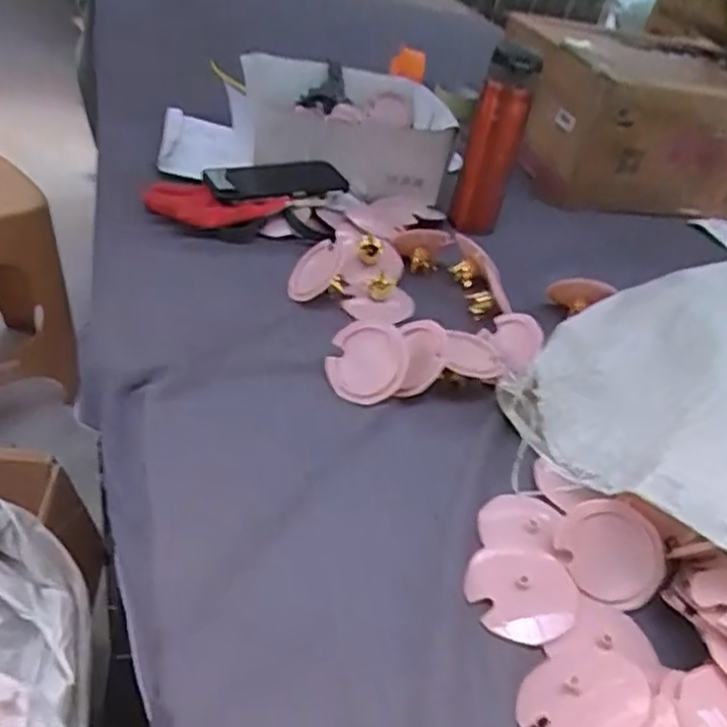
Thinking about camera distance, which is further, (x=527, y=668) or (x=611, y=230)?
(x=611, y=230)

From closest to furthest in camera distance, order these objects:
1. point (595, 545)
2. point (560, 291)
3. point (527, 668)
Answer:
1. point (527, 668)
2. point (595, 545)
3. point (560, 291)

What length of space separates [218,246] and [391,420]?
1.266ft

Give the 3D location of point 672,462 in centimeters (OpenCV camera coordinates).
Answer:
(21.4, 6.8, 47.8)

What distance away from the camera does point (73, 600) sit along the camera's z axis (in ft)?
2.159

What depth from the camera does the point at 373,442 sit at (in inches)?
22.60

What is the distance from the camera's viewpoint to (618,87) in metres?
0.908

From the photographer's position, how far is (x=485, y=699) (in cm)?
41.5

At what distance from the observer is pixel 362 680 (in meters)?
0.410

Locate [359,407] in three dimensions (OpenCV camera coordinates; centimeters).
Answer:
(-0.3, 3.9, 61.1)

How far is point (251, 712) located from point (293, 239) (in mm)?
601

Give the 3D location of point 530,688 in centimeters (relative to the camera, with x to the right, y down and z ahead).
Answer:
(10.2, 19.8, 42.1)

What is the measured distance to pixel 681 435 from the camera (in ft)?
1.657

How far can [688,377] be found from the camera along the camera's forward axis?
55.8cm

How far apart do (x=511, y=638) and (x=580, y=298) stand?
442 millimetres

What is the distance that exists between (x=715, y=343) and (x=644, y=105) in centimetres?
49.0

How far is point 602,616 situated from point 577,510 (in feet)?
0.247

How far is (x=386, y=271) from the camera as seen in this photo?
2.541ft

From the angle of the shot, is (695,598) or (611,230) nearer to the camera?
(695,598)

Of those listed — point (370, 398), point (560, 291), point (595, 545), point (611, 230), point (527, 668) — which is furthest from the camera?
point (611, 230)

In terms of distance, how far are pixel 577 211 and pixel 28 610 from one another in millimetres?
899

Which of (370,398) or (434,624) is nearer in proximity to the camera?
(434,624)

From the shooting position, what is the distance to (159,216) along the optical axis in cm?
82.9
